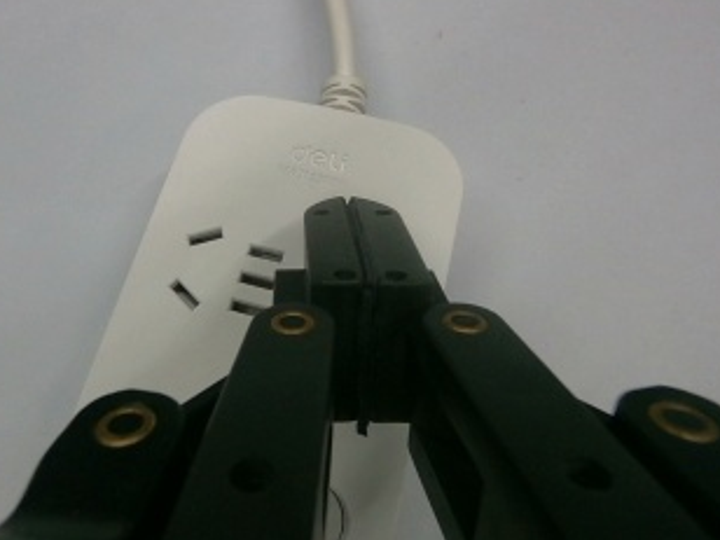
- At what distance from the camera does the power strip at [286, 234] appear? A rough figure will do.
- 11 centimetres
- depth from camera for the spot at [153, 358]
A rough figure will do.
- 10 centimetres
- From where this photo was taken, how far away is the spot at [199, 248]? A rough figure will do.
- 11 centimetres
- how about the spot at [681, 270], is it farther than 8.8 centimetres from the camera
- yep
